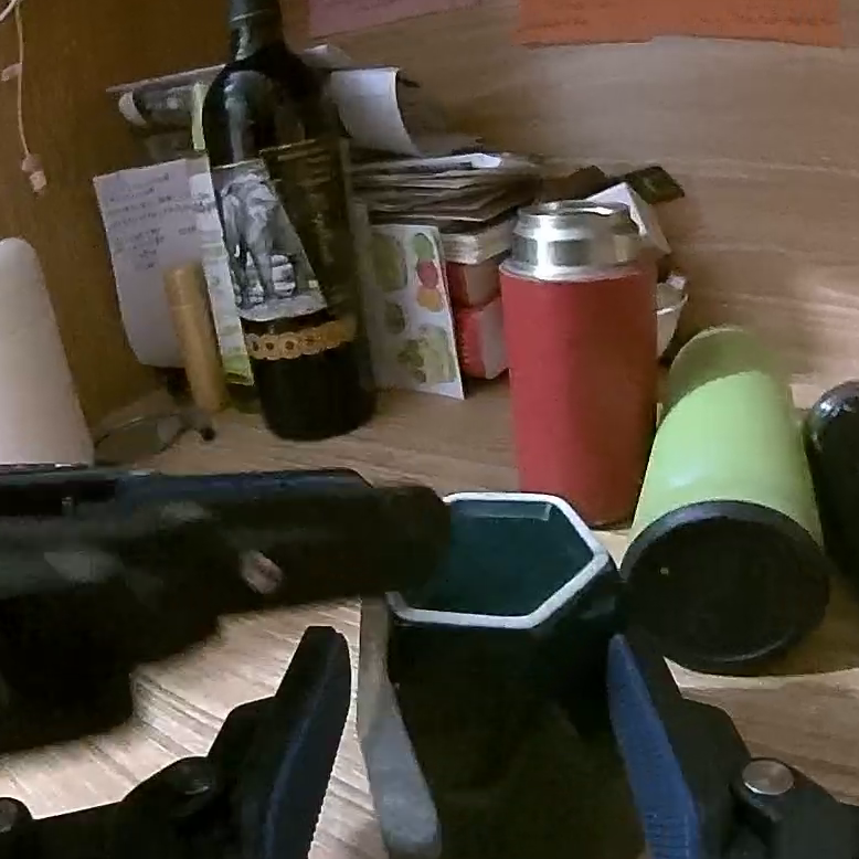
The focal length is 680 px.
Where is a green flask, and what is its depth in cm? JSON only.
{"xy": [730, 498], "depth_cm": 17.9}
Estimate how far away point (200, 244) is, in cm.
39.0
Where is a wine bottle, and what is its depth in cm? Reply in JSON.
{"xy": [288, 222], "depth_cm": 32.1}
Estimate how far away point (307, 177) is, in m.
0.316
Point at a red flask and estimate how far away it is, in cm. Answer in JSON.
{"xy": [575, 366], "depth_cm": 25.0}
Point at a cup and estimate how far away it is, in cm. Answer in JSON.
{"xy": [509, 741], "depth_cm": 11.8}
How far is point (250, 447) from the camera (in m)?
0.386
